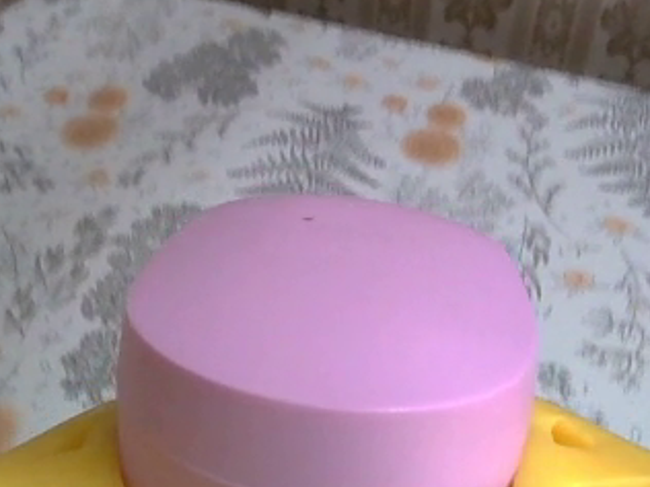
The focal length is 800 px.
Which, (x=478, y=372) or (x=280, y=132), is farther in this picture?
(x=280, y=132)

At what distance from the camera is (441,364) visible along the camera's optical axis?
6.6 cm

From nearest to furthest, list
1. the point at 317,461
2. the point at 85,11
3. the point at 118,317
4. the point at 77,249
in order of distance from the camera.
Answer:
the point at 317,461
the point at 118,317
the point at 77,249
the point at 85,11

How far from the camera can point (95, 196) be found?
505mm

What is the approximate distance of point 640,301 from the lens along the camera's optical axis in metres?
0.456

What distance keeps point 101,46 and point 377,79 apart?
0.228 metres

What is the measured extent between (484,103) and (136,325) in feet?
1.814

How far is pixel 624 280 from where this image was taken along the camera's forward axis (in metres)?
0.466

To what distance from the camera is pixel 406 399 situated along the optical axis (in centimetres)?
6.2

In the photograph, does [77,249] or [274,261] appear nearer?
[274,261]

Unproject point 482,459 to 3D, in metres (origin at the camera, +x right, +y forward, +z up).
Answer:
(0.013, 0.066, -0.017)

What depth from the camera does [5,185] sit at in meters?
0.510

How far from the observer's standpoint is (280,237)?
8.0 centimetres

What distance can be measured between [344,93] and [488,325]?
540 millimetres

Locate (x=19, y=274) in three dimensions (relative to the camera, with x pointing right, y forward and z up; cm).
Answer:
(-17.4, 45.5, -1.7)

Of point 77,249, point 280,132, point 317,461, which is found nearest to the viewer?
point 317,461

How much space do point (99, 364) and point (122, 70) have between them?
284 mm

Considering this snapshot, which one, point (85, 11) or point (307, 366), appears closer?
point (307, 366)

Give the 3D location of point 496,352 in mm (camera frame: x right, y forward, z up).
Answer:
(14, 68, -9)

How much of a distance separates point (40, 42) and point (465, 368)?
651 mm

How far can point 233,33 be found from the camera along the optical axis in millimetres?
658

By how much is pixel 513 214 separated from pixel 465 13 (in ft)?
0.858

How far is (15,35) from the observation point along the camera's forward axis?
64.6cm
